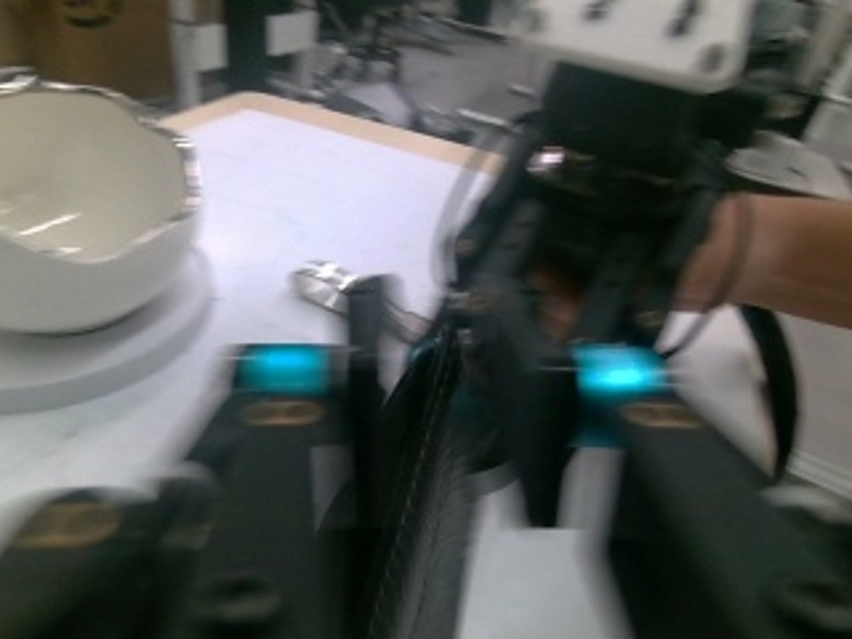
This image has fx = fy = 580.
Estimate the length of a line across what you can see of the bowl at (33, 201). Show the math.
True size ≈ 12.3 cm
Opposite edges: (27, 73), (27, 331)
Apparent size = 331 − 73 = 258 px
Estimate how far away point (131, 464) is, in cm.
24.4
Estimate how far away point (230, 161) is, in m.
0.51
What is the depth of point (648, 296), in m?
0.17
